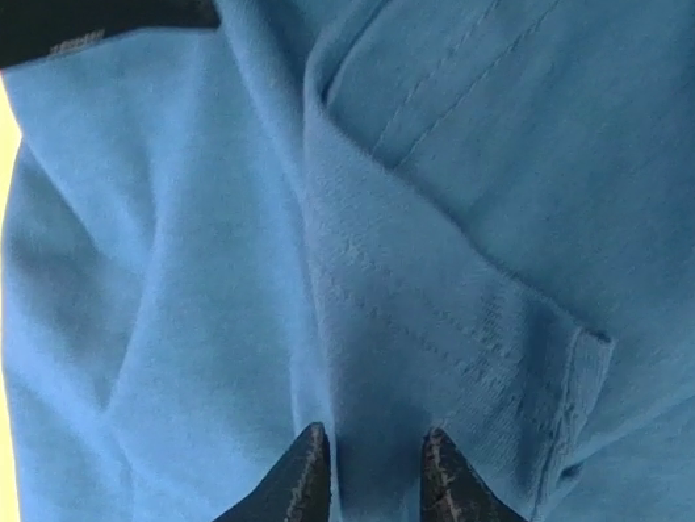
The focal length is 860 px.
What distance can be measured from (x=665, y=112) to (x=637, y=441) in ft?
0.19

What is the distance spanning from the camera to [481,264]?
15.1 centimetres

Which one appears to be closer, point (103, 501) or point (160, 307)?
point (160, 307)

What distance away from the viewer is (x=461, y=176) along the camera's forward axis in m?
0.15

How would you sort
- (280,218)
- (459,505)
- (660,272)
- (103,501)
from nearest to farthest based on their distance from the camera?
1. (459,505)
2. (660,272)
3. (280,218)
4. (103,501)

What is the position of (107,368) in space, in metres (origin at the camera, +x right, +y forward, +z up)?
(-0.057, 0.204, -0.026)

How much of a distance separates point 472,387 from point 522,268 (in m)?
0.02

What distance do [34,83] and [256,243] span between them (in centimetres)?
6.2

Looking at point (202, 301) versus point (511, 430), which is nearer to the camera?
point (511, 430)

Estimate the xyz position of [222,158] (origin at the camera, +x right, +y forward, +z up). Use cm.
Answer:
(-2.6, 18.2, 2.1)

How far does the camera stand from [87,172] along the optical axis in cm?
19.7

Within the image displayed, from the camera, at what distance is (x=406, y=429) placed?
146mm

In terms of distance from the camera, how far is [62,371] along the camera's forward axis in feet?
0.68

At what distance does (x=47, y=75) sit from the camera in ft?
0.63

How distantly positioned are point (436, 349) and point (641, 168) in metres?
0.05

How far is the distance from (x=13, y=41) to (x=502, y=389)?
97 millimetres

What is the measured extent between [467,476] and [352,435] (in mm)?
35

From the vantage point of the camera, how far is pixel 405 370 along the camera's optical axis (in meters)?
0.15

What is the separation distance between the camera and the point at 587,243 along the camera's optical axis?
148 millimetres

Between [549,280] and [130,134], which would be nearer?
[549,280]

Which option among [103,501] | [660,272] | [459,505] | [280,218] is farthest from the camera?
[103,501]

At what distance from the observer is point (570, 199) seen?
0.15 m

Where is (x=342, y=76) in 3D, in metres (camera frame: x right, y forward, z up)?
(-0.001, 0.154, 0.032)
